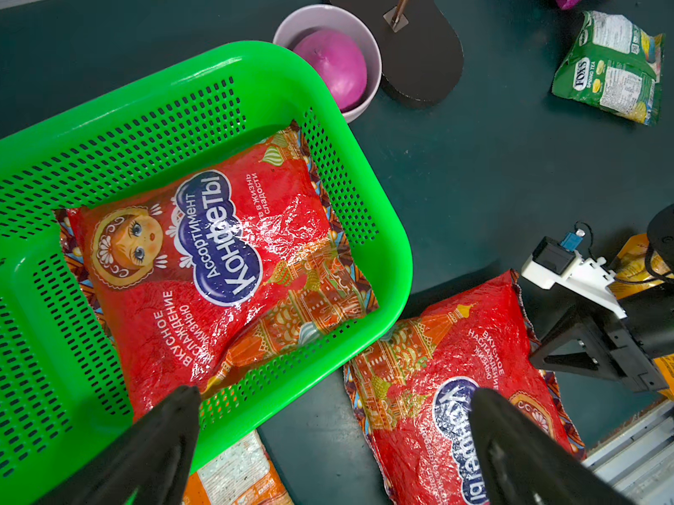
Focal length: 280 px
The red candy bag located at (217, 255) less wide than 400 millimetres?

yes

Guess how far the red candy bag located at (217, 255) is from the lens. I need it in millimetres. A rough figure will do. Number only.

252

